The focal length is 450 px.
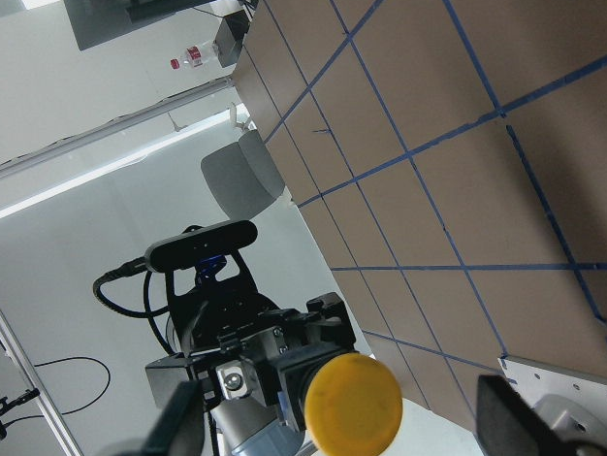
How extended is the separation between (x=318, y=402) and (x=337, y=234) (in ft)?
3.750

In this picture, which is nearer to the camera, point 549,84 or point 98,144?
point 549,84

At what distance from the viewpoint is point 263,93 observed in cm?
125.7

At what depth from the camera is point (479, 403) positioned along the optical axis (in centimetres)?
14.5

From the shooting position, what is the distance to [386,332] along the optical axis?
52.84 inches

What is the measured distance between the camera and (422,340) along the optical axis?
116.1 cm

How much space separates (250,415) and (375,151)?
688 mm

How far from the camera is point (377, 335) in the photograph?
142.0 cm

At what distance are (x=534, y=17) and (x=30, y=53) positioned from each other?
2512 millimetres

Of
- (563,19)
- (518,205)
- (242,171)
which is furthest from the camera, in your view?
(242,171)

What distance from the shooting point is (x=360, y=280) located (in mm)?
1328

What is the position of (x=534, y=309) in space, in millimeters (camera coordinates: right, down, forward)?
(381, 133, 741)

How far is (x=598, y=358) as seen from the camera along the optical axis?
2.200 ft

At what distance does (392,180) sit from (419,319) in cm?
39.5

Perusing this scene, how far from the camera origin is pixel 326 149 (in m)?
1.105

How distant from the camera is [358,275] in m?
1.322

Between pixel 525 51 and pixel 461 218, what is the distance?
0.324 metres

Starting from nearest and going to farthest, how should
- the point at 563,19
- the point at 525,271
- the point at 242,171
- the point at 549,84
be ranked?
1. the point at 563,19
2. the point at 549,84
3. the point at 525,271
4. the point at 242,171

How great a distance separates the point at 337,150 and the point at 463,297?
0.429 m

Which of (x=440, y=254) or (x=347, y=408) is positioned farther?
(x=440, y=254)

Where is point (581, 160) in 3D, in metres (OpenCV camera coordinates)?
(0.334, -0.081, 0.539)

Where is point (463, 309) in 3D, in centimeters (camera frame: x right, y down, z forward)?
(33.1, 16.7, 92.9)

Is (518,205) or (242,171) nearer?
(518,205)
